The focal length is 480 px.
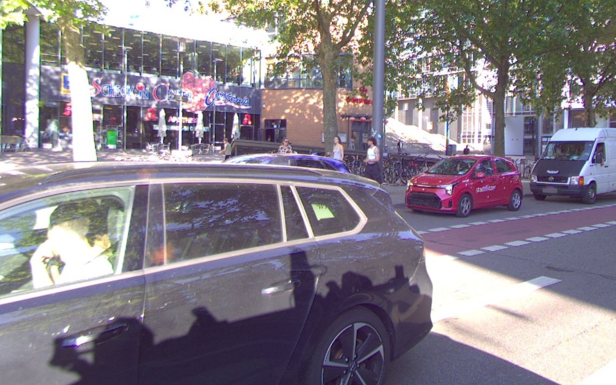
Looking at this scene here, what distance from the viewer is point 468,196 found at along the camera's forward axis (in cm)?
1150

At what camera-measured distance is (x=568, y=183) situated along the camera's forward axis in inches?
589

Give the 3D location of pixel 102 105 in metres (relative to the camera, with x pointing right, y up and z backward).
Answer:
(-17.86, 7.33, -42.38)

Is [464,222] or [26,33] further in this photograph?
[26,33]

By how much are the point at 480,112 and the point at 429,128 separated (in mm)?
9731

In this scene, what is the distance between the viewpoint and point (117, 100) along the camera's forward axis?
3891cm

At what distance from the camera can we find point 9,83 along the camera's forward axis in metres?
34.7

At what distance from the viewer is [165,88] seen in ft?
135

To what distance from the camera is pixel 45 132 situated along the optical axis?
36.5 m

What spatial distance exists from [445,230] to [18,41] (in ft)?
120

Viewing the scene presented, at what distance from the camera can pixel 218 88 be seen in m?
43.8

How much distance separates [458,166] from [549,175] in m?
4.29

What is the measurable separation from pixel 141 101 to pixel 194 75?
5.11m

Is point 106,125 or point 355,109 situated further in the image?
point 355,109

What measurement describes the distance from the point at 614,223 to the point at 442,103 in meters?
22.9

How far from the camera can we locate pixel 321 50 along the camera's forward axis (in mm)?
18356

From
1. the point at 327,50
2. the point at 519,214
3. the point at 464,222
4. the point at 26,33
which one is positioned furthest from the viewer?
the point at 26,33

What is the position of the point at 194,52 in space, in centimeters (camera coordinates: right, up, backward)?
(-994, 1188, -4206)

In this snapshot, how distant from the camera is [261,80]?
4615cm

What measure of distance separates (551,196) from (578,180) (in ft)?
5.92

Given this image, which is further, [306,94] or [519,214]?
[306,94]

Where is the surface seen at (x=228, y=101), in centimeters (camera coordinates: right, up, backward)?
(-735, 815, -4439)

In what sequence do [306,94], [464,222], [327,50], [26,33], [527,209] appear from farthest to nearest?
[306,94] > [26,33] > [327,50] > [527,209] > [464,222]
